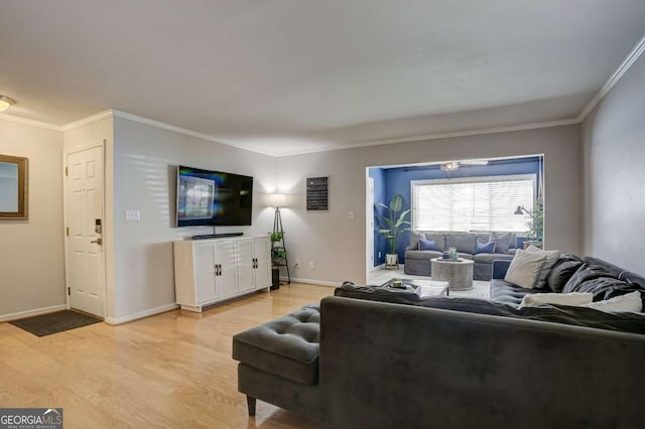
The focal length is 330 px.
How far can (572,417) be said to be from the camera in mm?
1236

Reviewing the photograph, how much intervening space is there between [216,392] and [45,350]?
1.89 m

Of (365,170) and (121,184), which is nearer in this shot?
(121,184)

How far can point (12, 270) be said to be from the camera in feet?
12.7

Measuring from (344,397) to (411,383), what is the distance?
368 mm

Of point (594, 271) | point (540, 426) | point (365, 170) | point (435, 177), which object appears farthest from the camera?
point (435, 177)

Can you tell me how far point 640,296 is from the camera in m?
1.61

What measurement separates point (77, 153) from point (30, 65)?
179 centimetres

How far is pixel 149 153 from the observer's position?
13.4ft

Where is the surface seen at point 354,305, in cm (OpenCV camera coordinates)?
(16, 45, 165)

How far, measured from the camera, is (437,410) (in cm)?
144

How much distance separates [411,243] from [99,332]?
5716 mm

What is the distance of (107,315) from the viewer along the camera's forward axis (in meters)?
3.76

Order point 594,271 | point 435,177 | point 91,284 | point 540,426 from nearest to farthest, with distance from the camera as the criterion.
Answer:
1. point 540,426
2. point 594,271
3. point 91,284
4. point 435,177

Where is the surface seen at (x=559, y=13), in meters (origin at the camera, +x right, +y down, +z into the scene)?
(1.39, -1.18, 1.95)

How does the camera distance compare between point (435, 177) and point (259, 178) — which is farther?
point (435, 177)

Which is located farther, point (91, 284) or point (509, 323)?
point (91, 284)

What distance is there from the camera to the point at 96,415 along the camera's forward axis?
2010 millimetres

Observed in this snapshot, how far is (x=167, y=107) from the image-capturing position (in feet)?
11.7

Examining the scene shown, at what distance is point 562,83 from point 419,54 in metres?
1.58

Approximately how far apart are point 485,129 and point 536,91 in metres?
1.34

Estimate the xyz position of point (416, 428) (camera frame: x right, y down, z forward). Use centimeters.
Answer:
(42, 95, 148)

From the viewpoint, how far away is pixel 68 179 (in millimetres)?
4273
